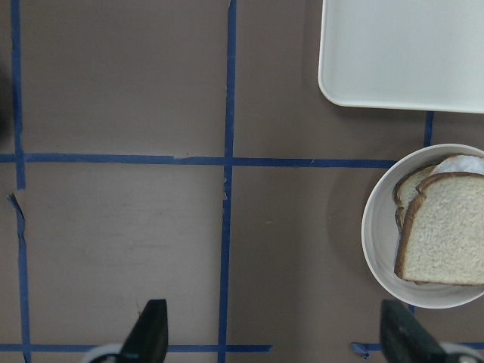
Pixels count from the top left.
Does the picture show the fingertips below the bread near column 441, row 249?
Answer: yes
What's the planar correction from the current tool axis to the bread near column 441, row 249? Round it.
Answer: right 9 in, then down 2 in
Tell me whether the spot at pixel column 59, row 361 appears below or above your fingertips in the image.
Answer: below
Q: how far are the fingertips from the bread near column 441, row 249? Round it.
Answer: 13 in
